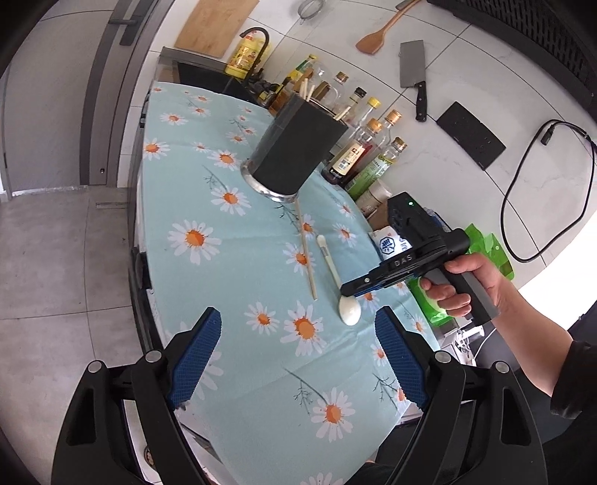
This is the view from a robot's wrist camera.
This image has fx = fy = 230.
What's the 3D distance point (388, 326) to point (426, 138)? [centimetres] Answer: 56.1
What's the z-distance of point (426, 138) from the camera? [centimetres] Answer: 47.1
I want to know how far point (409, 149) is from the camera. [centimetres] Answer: 50.7
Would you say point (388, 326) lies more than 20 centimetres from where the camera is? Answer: nope
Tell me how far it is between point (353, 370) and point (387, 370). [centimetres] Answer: 7.4
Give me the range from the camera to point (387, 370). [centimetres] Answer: 28.6
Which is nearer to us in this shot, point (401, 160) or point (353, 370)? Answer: point (353, 370)
